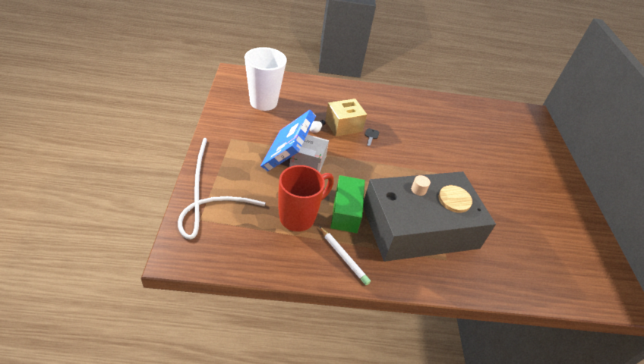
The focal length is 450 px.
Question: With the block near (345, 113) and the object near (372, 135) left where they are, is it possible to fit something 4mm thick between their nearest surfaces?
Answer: Yes.

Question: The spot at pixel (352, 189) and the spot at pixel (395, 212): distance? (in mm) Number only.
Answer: 92

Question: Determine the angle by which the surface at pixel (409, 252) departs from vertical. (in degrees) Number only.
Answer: 0

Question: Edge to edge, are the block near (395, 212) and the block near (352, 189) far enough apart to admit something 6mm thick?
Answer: No.

